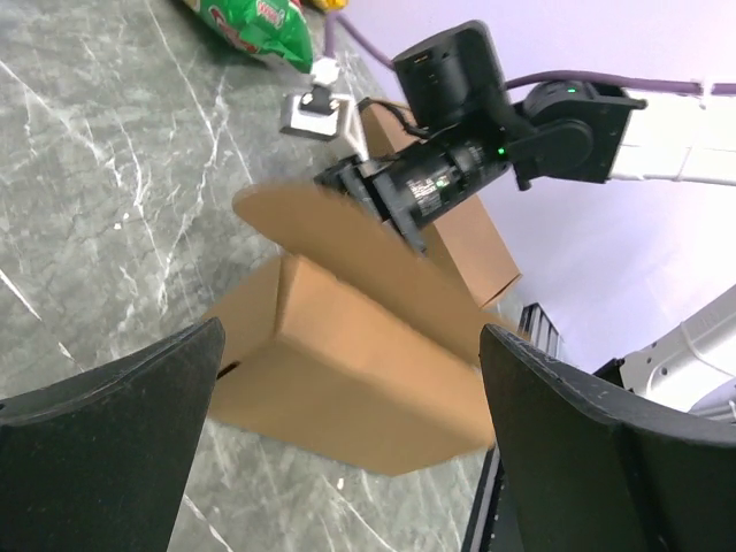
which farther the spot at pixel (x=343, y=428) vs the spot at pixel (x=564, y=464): spot at pixel (x=343, y=428)
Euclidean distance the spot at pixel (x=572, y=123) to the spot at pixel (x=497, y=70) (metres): 0.064
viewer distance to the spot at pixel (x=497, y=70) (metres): 0.315
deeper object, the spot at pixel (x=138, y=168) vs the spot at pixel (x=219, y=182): spot at pixel (x=219, y=182)
